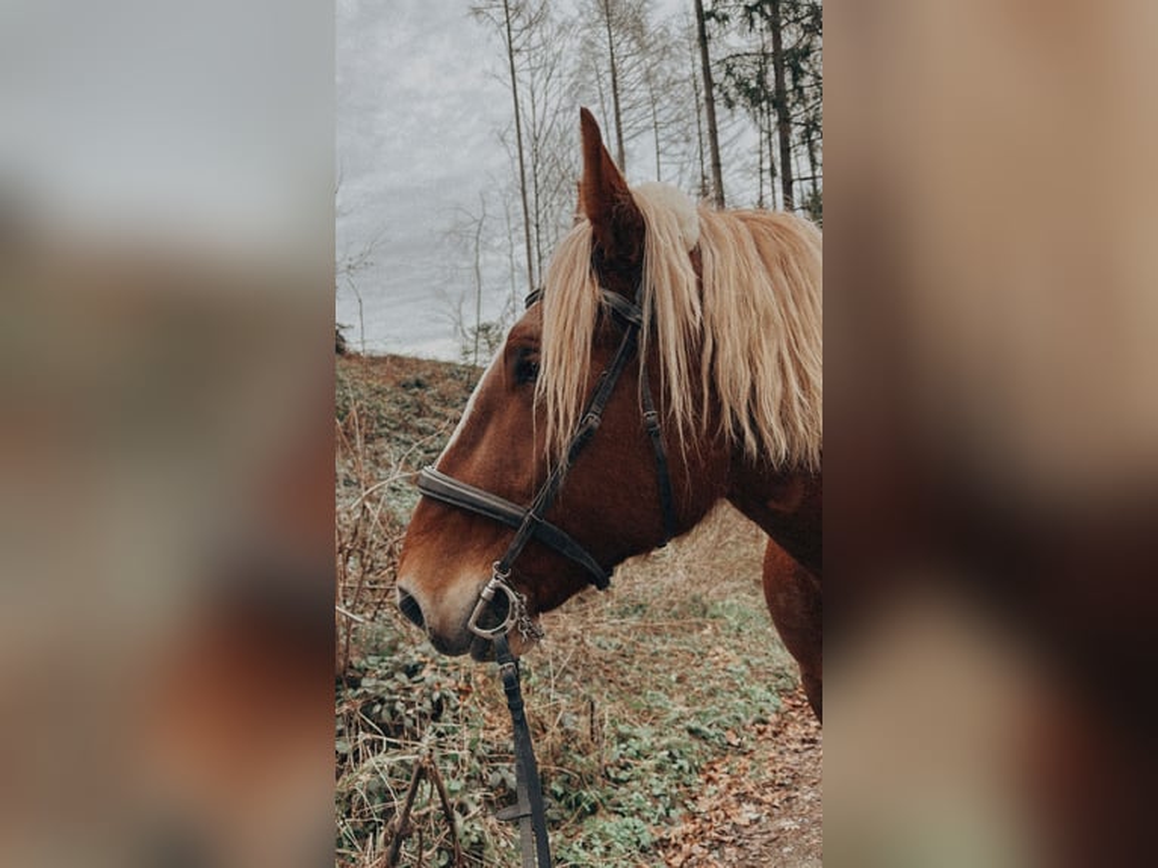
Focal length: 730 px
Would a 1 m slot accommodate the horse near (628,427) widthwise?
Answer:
Yep
